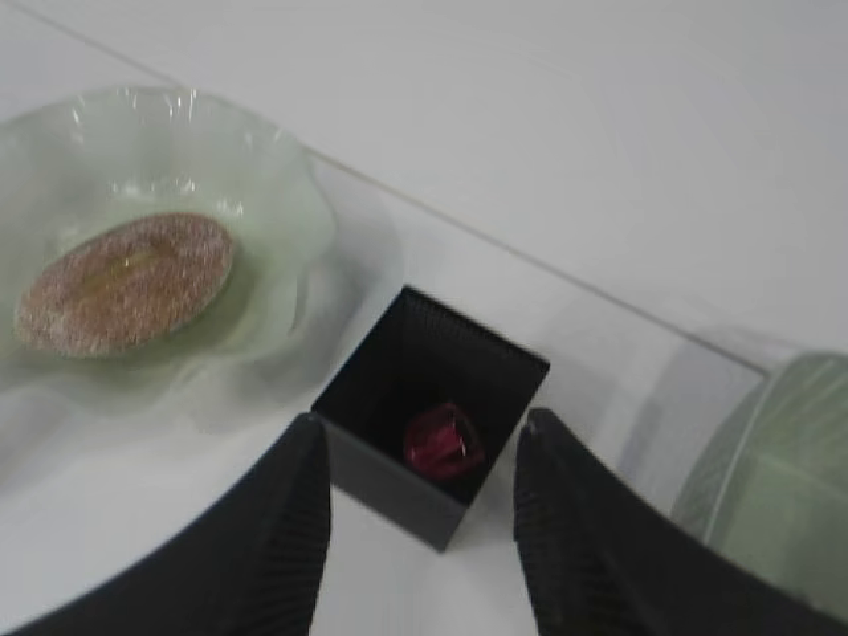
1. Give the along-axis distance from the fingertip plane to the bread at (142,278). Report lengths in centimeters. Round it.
about 21 cm
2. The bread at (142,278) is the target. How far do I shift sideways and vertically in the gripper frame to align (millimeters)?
left by 135 mm, then down by 56 mm
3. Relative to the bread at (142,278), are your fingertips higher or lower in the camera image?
lower
